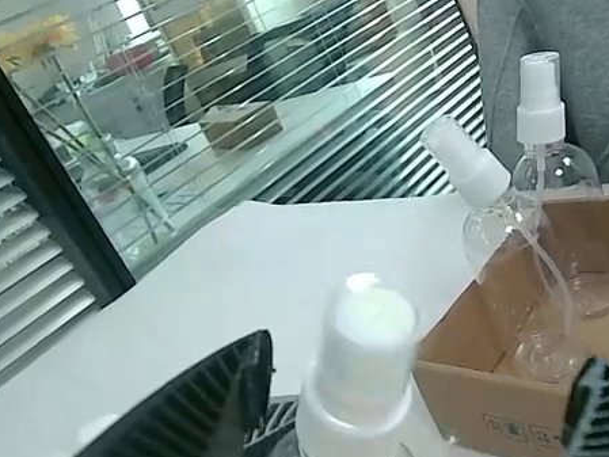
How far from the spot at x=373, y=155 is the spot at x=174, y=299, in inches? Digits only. 20.2
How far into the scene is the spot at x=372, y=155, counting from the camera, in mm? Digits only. 1022
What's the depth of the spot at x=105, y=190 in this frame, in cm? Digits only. 76.8
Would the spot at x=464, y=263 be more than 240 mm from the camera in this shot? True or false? True.
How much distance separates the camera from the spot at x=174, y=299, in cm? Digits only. 61.9
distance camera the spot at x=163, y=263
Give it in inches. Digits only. 28.7
